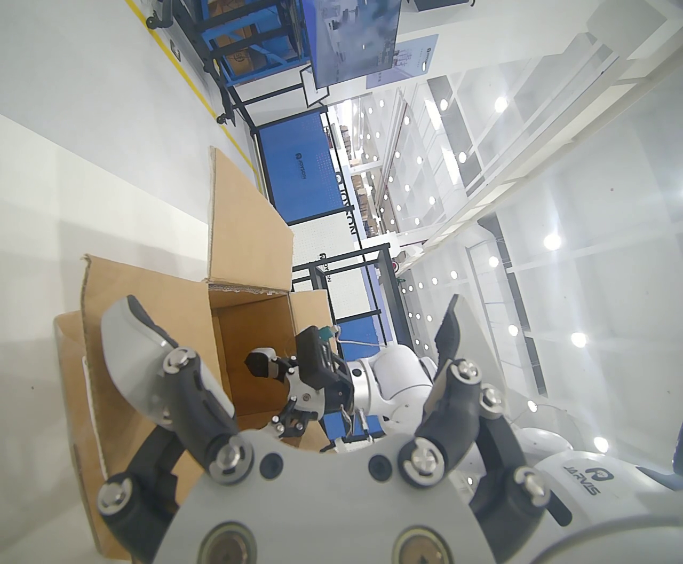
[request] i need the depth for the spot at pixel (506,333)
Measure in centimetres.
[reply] 474.7 centimetres
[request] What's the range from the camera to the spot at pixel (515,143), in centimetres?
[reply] 377.8 centimetres
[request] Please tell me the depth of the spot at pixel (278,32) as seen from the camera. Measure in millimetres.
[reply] 2011 millimetres
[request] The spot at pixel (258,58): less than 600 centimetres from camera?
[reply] yep
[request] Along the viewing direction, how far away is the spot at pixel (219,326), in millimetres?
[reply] 478 millimetres
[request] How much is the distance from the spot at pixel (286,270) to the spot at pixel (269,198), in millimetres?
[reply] 3209 millimetres
